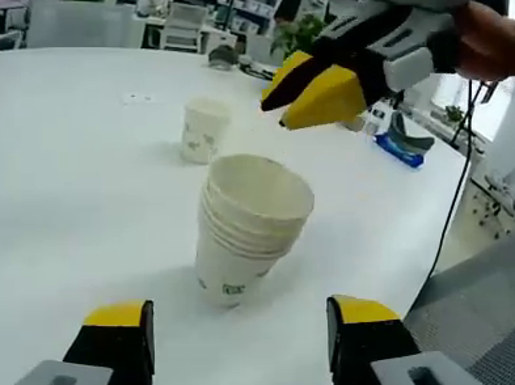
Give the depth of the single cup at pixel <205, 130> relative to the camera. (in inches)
Roughly 14.6 in.
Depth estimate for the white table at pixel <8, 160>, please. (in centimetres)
28.2 cm.
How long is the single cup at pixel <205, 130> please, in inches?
Maybe 4.0 in.
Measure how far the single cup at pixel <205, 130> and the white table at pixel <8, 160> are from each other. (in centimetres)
Around 28.6 cm, point to point.
